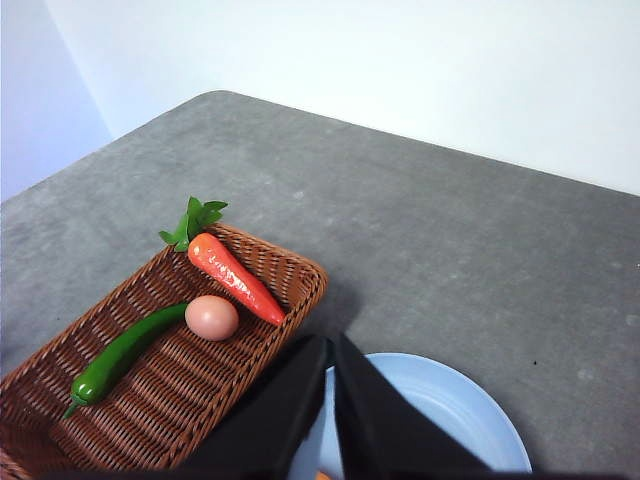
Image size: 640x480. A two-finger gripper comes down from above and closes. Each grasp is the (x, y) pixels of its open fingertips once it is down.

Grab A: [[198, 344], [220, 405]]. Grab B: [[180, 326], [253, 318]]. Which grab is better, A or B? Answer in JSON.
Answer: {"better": "B", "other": "finger_hits_object"}

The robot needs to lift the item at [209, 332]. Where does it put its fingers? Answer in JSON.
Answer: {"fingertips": [[182, 331], [248, 323]]}

